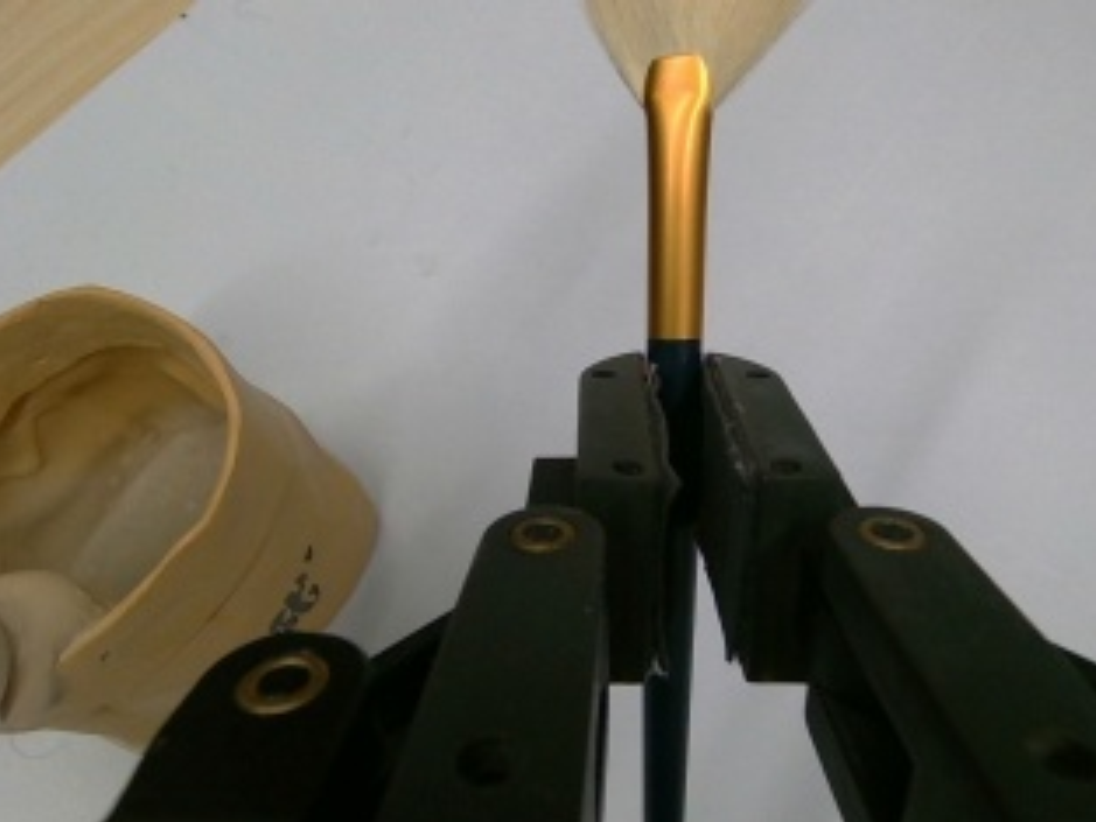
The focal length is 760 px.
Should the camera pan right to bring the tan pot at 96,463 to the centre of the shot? No.
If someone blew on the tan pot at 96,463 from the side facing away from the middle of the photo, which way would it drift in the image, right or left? Right.
